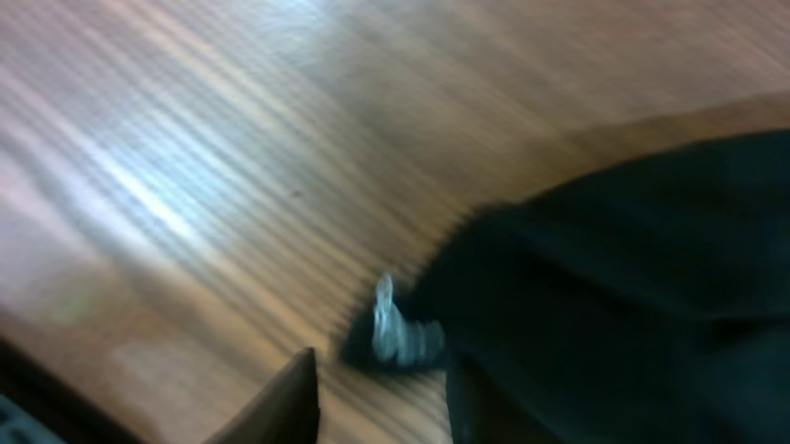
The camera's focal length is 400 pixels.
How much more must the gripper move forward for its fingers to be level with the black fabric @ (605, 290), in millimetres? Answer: About 61 mm
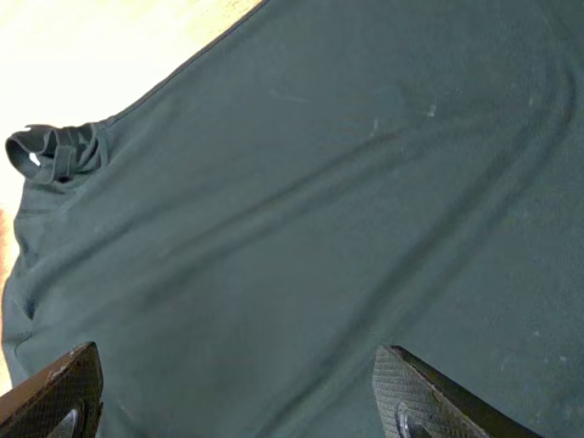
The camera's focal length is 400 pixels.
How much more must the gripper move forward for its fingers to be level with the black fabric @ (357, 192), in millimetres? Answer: About 210 mm
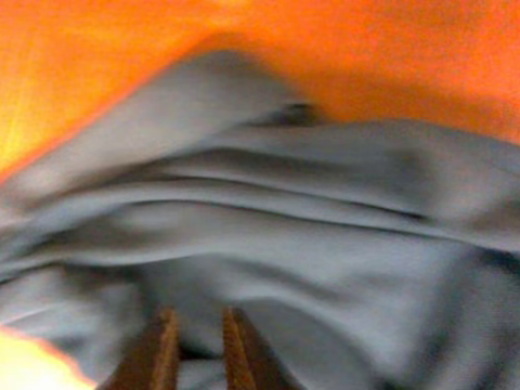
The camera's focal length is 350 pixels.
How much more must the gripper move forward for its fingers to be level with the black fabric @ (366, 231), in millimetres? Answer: About 79 mm
